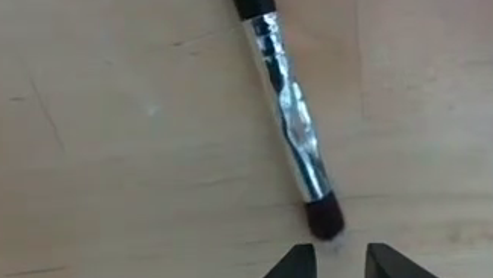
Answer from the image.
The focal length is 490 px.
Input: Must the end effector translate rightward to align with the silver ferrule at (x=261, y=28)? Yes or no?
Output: no
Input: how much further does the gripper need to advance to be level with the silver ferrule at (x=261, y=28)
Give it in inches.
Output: approximately 0.2 in
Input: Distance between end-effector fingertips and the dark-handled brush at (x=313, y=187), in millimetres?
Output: approximately 18 mm
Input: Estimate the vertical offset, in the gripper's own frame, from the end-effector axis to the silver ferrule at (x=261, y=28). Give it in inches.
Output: up: 2.0 in
